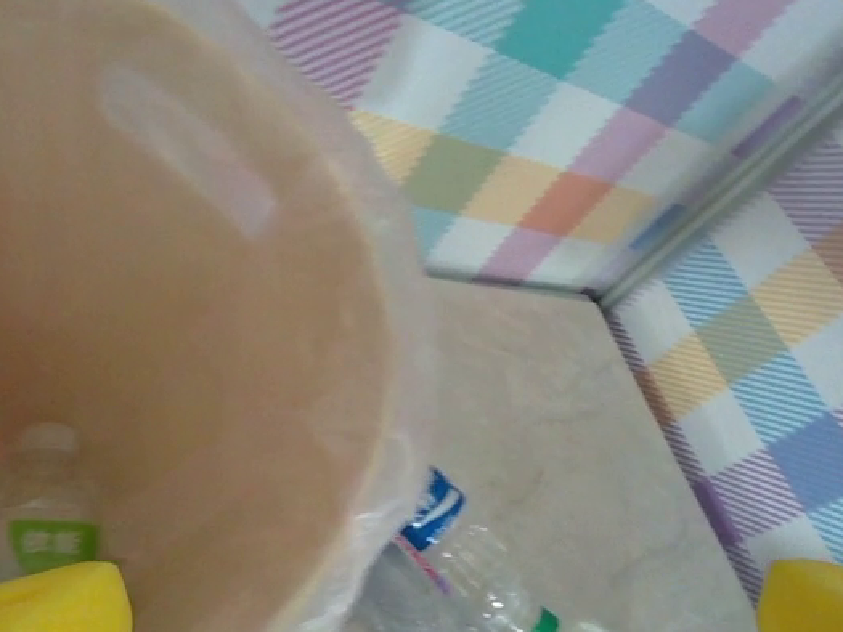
**The gripper stays where it is. In which sideways direction in the picture should the green-labelled bottle seen at (48, 531) be moved to line up with it?**
right

**which way does the green-labelled bottle seen at (48, 531) move in the image to get to the bin seen at (174, 371), up or down?**
up

**Which sideways direction should the gripper take to stay clear of the bin seen at (174, 371)?**
right

**Would 40 cm of travel straight ahead put the fingertips further forward than the green-labelled bottle seen at (48, 531)? Write 1 for yes and 0 for no.**
1

